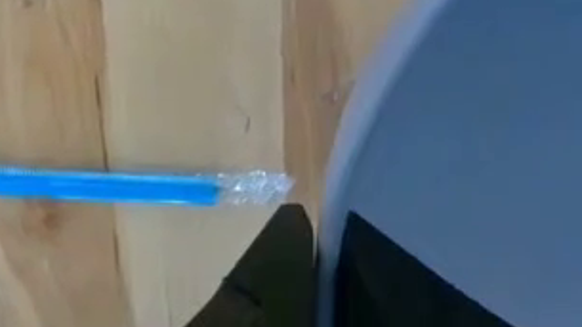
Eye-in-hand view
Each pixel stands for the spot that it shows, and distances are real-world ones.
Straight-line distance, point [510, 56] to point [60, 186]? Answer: 11.4 centimetres
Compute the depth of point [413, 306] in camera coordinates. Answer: 7.2 centimetres
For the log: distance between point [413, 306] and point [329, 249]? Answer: 2.2 centimetres
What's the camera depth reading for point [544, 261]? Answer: 14.5 centimetres
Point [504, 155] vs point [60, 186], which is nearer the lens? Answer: Point [504, 155]
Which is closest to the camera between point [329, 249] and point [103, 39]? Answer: Point [329, 249]
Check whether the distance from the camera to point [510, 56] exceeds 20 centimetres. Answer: No
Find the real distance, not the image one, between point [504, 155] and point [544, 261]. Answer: 2.8 centimetres
